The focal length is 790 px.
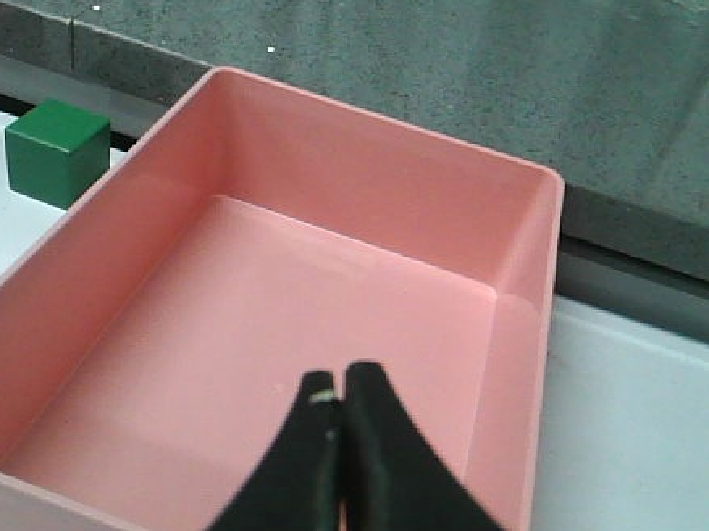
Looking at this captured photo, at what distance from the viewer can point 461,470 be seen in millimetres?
427

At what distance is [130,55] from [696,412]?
1.420 ft

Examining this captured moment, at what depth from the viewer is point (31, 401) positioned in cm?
39.2

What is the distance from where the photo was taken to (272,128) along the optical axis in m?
0.518

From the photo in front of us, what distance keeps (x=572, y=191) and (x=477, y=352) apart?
11.8 cm

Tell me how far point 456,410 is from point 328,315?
0.097 meters

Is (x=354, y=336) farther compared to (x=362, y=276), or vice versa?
(x=362, y=276)

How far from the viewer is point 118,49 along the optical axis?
531 mm

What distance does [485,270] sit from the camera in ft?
1.772

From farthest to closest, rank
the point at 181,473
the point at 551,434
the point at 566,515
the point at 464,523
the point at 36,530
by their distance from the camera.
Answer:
the point at 551,434 > the point at 566,515 > the point at 181,473 > the point at 36,530 > the point at 464,523

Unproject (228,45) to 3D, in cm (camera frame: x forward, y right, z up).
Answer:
(55.2, -9.0, 15.6)

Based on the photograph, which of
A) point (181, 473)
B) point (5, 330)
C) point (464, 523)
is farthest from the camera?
point (181, 473)

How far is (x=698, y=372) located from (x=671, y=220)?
0.106 meters

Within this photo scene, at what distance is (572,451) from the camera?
457mm

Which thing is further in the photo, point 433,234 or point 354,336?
point 433,234

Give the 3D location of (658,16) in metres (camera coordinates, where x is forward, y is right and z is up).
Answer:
(0.771, 0.299, 0.245)

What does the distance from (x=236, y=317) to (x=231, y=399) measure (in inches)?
2.43

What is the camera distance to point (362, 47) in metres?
0.596

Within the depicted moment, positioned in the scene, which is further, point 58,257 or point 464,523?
point 58,257

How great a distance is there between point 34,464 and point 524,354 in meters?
0.241

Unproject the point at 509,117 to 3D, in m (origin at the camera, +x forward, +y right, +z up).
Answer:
(0.551, 0.109, 0.105)

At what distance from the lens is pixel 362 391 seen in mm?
105

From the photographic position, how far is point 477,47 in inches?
25.14
